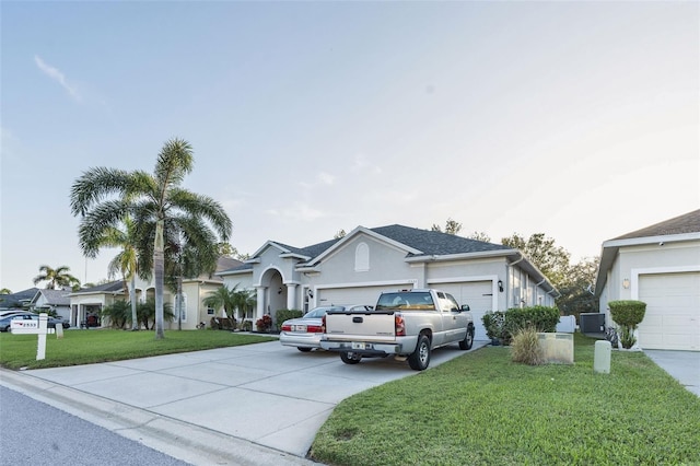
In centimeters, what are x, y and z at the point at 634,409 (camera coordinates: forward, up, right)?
(521, -229, 369)

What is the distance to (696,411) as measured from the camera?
5207mm

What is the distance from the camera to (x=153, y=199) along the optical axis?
1803cm

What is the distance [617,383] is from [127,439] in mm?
7607

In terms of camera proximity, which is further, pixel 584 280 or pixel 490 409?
pixel 584 280

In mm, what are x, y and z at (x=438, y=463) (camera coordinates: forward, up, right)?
(3758, -2148, 822)

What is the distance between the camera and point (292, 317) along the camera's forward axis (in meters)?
20.3

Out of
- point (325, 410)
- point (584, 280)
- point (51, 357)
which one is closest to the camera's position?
point (325, 410)

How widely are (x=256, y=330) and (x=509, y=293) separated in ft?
45.9

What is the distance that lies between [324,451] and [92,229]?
16789mm

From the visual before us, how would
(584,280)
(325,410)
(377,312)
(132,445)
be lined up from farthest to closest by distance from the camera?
(584,280)
(377,312)
(325,410)
(132,445)

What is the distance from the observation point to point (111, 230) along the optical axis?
18.4 meters

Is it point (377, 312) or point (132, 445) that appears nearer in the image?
point (132, 445)

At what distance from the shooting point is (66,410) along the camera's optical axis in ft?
21.7

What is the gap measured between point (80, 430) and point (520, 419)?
579 cm

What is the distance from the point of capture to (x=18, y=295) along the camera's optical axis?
193ft

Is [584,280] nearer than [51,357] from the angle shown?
No

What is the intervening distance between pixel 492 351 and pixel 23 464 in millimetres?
10844

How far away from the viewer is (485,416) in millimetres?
5023

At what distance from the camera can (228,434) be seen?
5.08 meters

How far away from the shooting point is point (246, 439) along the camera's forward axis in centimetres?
491

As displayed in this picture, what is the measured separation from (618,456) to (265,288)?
21.1 meters

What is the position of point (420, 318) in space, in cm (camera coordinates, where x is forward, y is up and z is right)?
(938, -200, 164)
